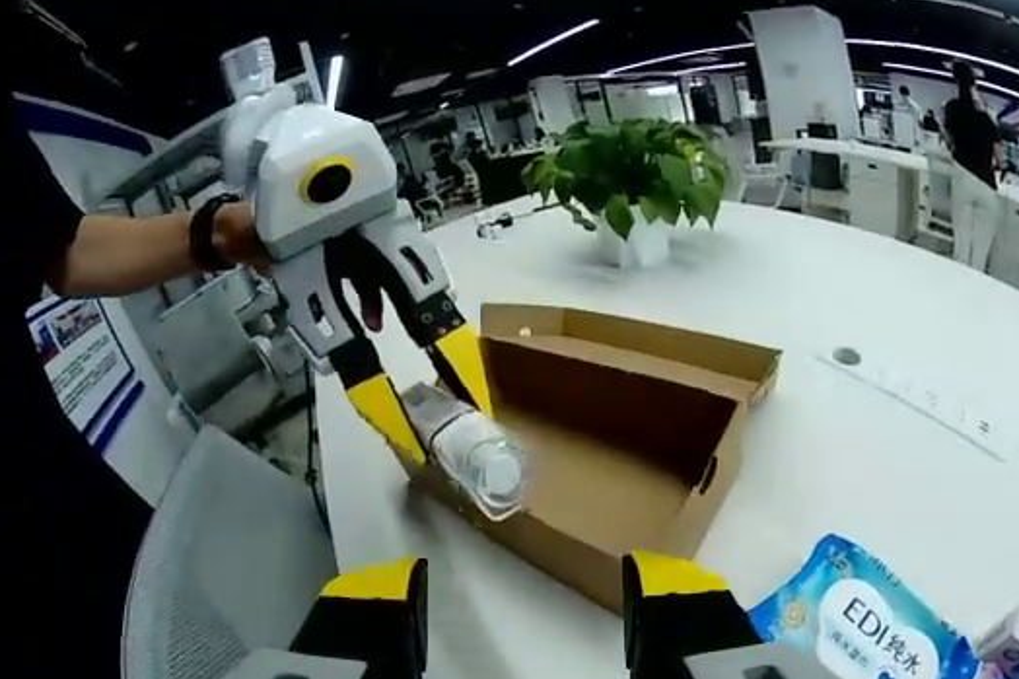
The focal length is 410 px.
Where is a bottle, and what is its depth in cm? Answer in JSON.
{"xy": [485, 464], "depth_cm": 14.1}
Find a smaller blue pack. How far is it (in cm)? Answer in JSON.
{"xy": [821, 609], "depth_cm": 16.4}
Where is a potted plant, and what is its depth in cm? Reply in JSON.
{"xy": [627, 178], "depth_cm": 60.2}
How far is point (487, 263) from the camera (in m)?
1.000
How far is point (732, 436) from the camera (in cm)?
24.9
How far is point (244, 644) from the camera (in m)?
0.204
